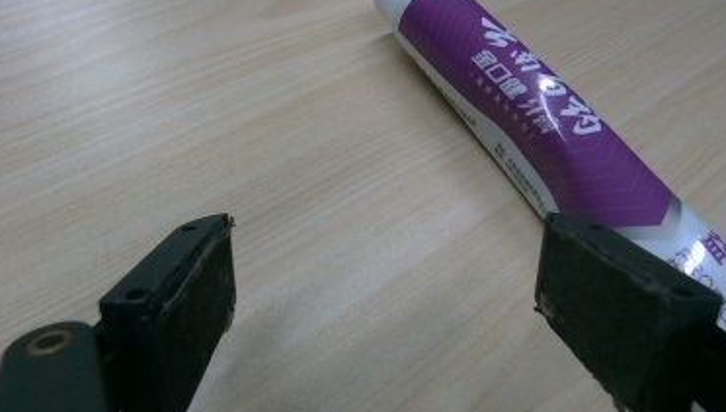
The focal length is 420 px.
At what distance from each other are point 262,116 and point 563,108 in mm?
101

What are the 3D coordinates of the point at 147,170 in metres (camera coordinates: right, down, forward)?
(-0.072, -0.012, 0.138)

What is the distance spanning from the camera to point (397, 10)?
0.161 meters

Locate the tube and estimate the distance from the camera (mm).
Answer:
(533, 120), 130 mm

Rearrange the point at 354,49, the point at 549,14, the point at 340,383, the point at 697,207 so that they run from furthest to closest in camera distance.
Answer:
the point at 549,14 → the point at 354,49 → the point at 697,207 → the point at 340,383

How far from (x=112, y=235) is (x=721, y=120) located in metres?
0.237

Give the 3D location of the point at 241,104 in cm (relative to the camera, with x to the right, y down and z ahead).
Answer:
(-4.6, -3.9, 15.9)

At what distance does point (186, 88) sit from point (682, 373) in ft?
0.545

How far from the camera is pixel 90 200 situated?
5.12 inches

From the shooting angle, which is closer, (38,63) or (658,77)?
(38,63)

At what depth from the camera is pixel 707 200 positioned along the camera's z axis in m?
0.155

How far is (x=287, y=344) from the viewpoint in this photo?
0.368 feet

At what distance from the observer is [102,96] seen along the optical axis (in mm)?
154

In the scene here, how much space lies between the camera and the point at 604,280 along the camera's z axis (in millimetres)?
73

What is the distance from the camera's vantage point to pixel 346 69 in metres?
0.175

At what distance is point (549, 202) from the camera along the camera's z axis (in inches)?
5.31

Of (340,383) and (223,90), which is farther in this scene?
(223,90)

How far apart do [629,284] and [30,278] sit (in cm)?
14.4
